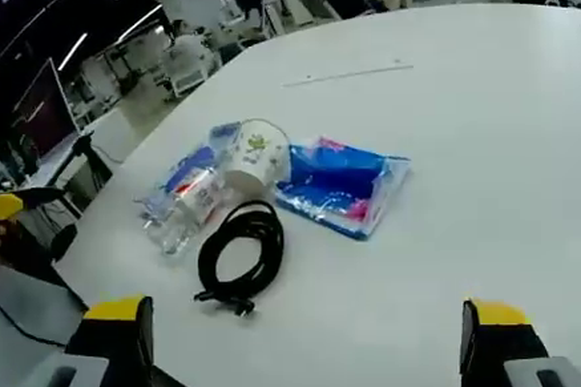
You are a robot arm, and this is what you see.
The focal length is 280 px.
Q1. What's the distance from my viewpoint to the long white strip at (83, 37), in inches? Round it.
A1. 147 in

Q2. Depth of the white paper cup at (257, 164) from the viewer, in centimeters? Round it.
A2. 33 cm

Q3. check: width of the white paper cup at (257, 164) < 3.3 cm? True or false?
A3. false

